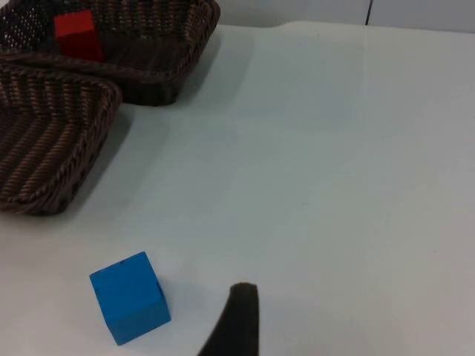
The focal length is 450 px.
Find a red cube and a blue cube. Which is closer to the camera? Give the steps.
Red cube: at (76, 35), depth ~ 58.4 cm
Blue cube: at (130, 297), depth ~ 37.1 cm
Compare the depths: 37.1 < 58.4
Closer to the camera: blue cube
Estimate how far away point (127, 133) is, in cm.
56.3
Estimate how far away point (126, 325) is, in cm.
37.4
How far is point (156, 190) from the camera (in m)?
0.504
